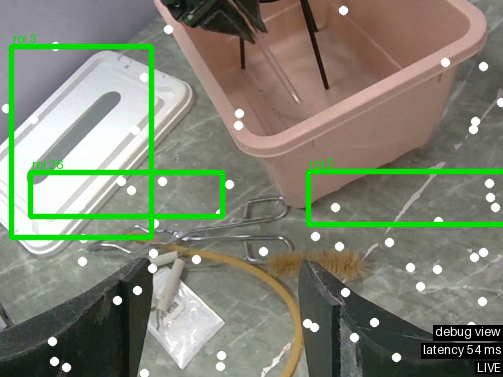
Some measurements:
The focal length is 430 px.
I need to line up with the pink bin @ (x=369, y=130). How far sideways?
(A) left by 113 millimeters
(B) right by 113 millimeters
B
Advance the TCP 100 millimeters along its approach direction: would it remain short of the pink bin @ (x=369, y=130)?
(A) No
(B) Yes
B
